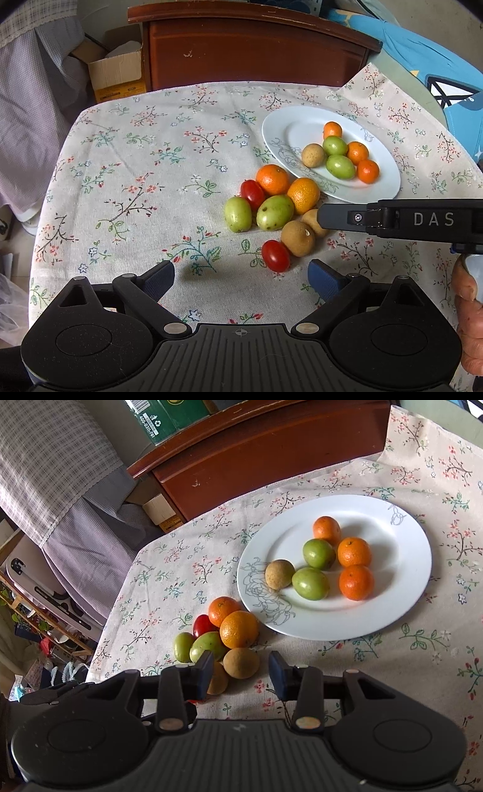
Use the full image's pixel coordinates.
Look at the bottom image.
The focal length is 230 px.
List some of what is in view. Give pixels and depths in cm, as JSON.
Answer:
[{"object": "oval white ceramic plate", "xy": [398, 609], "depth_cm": 14.6}]

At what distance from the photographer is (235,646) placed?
0.634 feet

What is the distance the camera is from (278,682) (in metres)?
0.102

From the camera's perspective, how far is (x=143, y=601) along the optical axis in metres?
0.346

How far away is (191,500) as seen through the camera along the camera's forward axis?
0.400 meters

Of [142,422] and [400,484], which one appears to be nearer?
[400,484]

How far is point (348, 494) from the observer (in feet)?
0.842

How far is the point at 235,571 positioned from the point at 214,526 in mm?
146

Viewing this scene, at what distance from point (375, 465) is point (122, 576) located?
0.657 metres

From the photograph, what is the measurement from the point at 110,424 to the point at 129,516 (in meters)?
0.403

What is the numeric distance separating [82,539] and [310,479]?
56.9 cm

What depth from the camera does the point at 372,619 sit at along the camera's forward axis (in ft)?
0.508

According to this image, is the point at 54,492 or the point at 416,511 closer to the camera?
the point at 416,511

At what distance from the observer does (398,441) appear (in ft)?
0.766

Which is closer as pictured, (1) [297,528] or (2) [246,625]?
(2) [246,625]

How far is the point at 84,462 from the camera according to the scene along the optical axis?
0.430 m

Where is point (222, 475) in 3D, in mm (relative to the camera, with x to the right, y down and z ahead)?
(-32, -206, 361)

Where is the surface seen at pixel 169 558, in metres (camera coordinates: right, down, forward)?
(-0.127, -0.067, 0.393)
